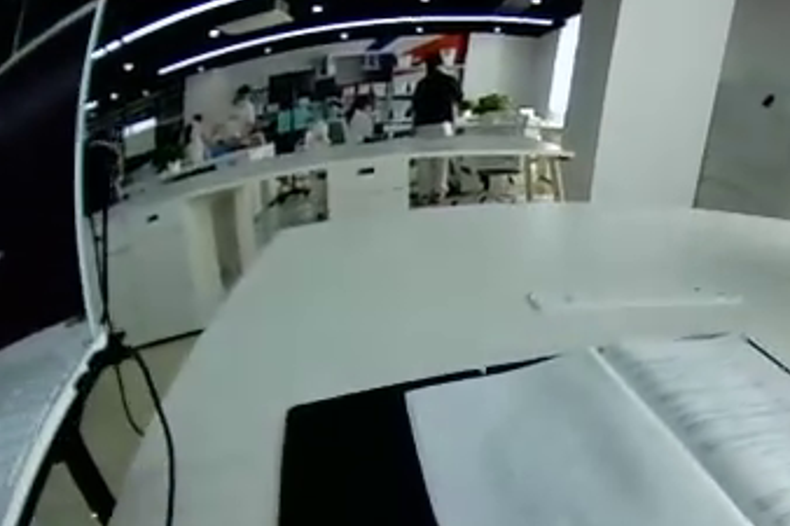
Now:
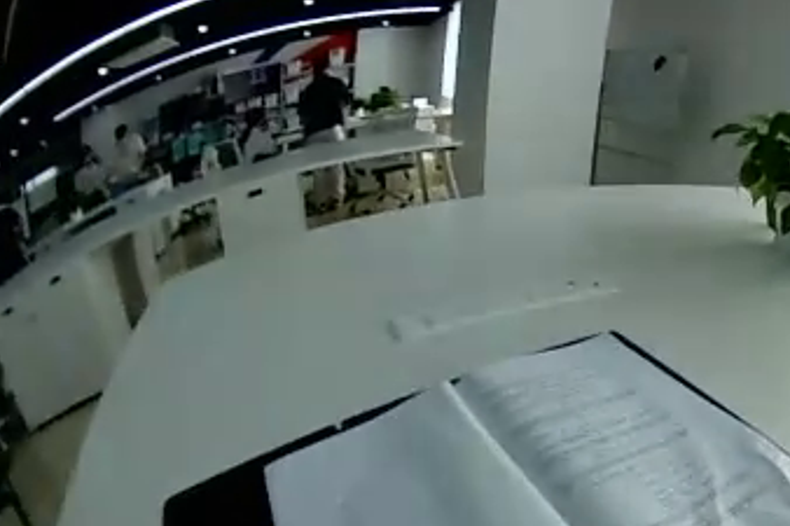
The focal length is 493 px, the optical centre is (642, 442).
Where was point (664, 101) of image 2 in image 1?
[772, 139]
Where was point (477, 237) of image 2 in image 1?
[605, 237]
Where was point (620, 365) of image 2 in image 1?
[750, 361]
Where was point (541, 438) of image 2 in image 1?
[684, 406]
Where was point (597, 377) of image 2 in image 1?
[731, 366]
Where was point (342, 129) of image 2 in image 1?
[451, 126]
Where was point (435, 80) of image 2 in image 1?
[543, 93]
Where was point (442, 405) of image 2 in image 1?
[590, 367]
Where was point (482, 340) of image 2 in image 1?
[621, 322]
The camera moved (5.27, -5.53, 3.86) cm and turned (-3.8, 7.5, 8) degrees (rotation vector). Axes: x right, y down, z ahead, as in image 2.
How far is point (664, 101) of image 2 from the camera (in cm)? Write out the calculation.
Match in image 1: (772, 139)
Lens distortion: too large to triangulate
Estimated depth ≈ 269.9 cm
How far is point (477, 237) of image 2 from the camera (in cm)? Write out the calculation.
Match in image 1: (605, 237)
Lens distortion: too large to triangulate
Estimated depth ≈ 75.6 cm
